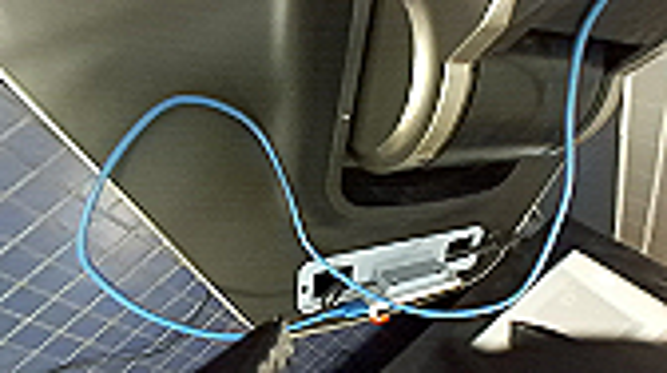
1. What is the depth value of the surface at [172, 136]? (Unit: centimetres)
21 centimeters
2. Depth estimate for the surface at [395, 232], please. (Unit: centimetres)
33 centimeters
3. Distance of the surface at [125, 33] from camera < 8 centimeters?
no
4. Say the depth of the surface at [133, 196]. (Unit: centimetres)
21 centimeters
5. What's the 3D distance the surface at [136, 180] to the surface at [172, 136]? (Unit: centimetres)
3 centimeters
